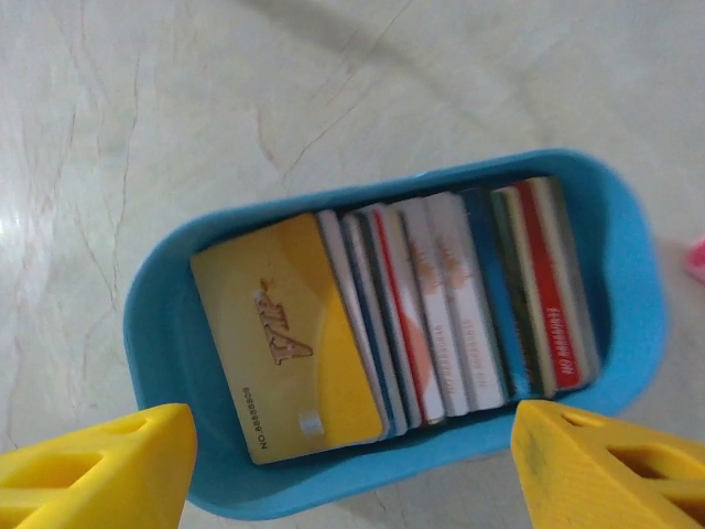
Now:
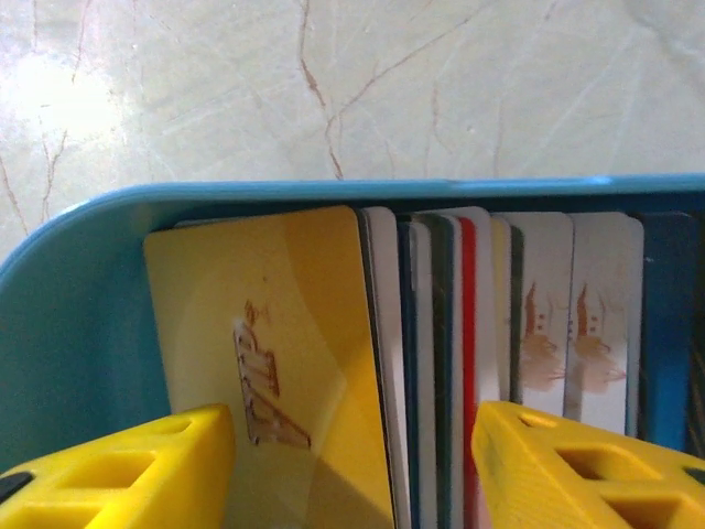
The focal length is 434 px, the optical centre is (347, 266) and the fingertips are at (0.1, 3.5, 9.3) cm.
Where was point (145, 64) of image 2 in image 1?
[168, 162]
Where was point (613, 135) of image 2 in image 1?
[441, 157]
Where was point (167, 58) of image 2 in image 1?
[181, 156]
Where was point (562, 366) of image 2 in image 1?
[438, 278]
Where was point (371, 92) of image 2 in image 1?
[304, 156]
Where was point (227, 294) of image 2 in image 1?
[247, 278]
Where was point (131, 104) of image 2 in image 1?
[163, 186]
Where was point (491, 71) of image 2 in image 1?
[370, 134]
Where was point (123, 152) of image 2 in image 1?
[163, 215]
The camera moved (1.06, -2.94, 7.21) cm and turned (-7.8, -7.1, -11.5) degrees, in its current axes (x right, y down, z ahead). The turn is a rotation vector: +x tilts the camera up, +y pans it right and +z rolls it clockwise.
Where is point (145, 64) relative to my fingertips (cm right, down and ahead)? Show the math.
Same point in image 1: (168, 162)
Lens distortion: small
With the camera's turn undone = (168, 162) rotated by (7.8, 7.1, 11.5) degrees = (251, 74)
Parallax in x = 251 − 145 = 106 px
Pixels from centre = 251 − 347 = -96 px
Depth = (focal length × move right − pixels from centre × move ahead) / parallax = (434 × 1.06 − (-96) × 7.21) / 106 = (460.04 − (-692.16)) / 106 = 1152.2 / 106 = 10.9 cm
Right of the camera = (x − centre x) × depth / focal length = (145 − 347) × 10.9 / 434 = -5.1 cm
Down from the camera = (y − centre y) × depth / focal length = (64 − 266) × 10.9 / 434 = -5.1 cm
Offset = (right, down, depth) − fingertips = (-5.1, -5.1, 10.9) − (0.1, 3.5, 9.3) = (-5.2, -8.6, 1.6) cm
Between the fingers? no
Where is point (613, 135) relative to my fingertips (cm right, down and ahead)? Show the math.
Same point in image 1: (441, 157)
Lens distortion: small
With the camera's turn undone = (441, 157) rotated by (7.8, 7.1, 11.5) degrees = (532, 115)
Parallax in x = 532 − 613 = -81 px
Pixels from centre = 532 − 347 = 185 px
Depth = (focal length × move right − pixels from centre × move ahead) / parallax = (434 × 1.06 − 185 × 7.21) / (-81) = (460.04 − 1333.85) / (-81) = -873.81 / (-81) = 10.8 cm
Right of the camera = (x − centre x) × depth / focal length = (613 − 347) × 10.8 / 434 = 6.6 cm
Down from the camera = (y − centre y) × depth / focal length = (135 − 266) × 10.8 / 434 = -3.3 cm
Offset = (right, down, depth) − fingertips = (6.6, -3.3, 10.8) − (0.1, 3.5, 9.3) = (6.5, -6.8, 1.5) cm
Between the fingers? no
